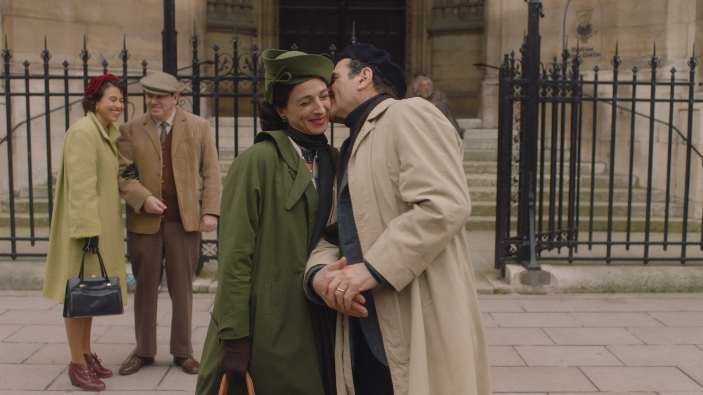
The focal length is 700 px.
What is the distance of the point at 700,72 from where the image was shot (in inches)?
339

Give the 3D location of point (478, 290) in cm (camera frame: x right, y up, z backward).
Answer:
(109, -80, -604)

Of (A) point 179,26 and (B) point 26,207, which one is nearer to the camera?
(B) point 26,207

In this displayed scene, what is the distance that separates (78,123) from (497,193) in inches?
141

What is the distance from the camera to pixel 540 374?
4.21 m

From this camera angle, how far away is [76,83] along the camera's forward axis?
30.3ft

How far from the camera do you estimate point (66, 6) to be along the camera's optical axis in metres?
9.36

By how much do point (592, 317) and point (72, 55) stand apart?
7452 mm

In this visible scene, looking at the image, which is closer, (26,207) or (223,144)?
(26,207)

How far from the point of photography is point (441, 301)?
220 centimetres

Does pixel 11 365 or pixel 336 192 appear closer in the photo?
pixel 336 192

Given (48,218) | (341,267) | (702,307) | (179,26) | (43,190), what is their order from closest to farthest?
(341,267)
(702,307)
(48,218)
(43,190)
(179,26)

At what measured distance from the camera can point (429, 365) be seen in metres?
2.22

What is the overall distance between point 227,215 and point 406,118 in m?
0.72

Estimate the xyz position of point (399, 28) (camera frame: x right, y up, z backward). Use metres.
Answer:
(0.86, 3.02, -12.57)

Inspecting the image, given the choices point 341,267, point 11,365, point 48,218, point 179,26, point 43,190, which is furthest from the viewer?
point 179,26

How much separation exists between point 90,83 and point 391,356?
2717mm

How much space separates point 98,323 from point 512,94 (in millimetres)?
3884

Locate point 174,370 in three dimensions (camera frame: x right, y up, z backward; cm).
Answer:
(-106, -104, -422)

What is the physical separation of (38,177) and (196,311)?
4340 mm

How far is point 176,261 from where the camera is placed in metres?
4.20

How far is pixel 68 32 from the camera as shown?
939 cm

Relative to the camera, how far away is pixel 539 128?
10.1 m
